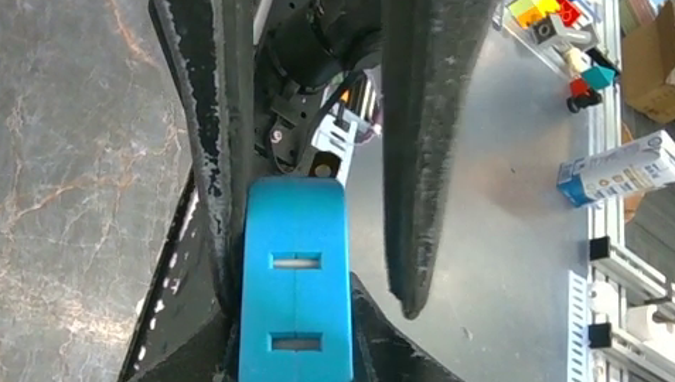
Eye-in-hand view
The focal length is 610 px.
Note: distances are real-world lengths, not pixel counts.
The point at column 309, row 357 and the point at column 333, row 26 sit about 40 cm from each other.
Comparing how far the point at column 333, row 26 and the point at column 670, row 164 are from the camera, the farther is the point at column 670, row 164.
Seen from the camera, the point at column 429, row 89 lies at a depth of 9 cm.
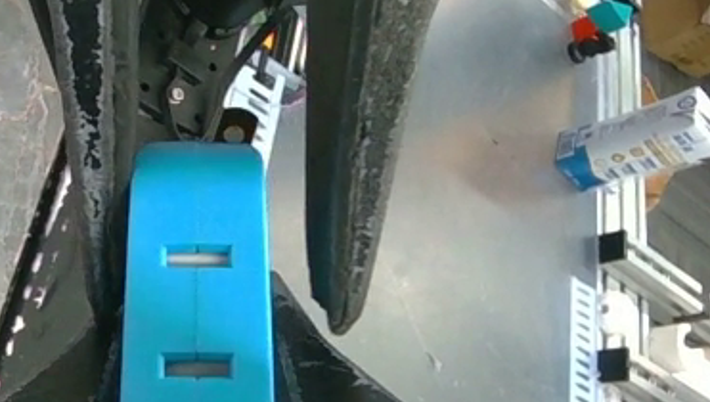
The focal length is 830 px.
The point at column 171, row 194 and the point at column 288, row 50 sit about 50 cm from each other.
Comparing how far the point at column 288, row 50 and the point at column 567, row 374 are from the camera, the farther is the point at column 567, row 374.
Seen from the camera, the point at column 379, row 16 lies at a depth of 10 cm.
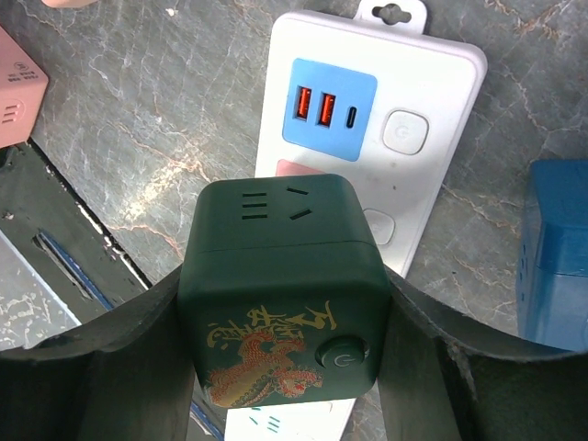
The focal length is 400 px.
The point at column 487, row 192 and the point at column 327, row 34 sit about 9 cm from each other.
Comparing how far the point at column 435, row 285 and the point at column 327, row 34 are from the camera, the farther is the point at column 435, row 285.
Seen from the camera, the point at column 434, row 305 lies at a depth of 10 cm.
